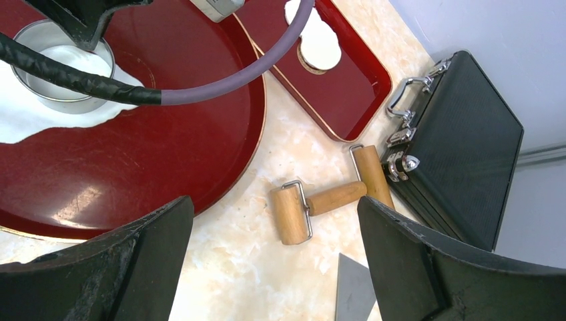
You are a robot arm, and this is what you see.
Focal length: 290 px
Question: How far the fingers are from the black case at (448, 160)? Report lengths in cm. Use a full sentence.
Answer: From the fingertips, the distance to the black case at (448, 160) comes to 34.9 centimetres.

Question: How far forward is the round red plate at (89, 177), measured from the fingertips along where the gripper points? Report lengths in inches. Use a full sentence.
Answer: Measured along the approach axis, the fingertips are short of the round red plate at (89, 177) by 2.9 inches.

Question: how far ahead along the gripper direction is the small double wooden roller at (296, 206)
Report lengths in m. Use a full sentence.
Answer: Moving straight along its axis, the tool tip reaches the level of the small double wooden roller at (296, 206) after 0.087 metres.

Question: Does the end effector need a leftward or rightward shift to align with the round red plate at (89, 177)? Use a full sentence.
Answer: With respect to the fingers, the round red plate at (89, 177) is located on the left.

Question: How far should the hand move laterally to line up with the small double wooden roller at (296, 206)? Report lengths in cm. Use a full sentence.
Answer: The arm's lateral step to align the jaws with the small double wooden roller at (296, 206) is 1.8 centimetres to the right.

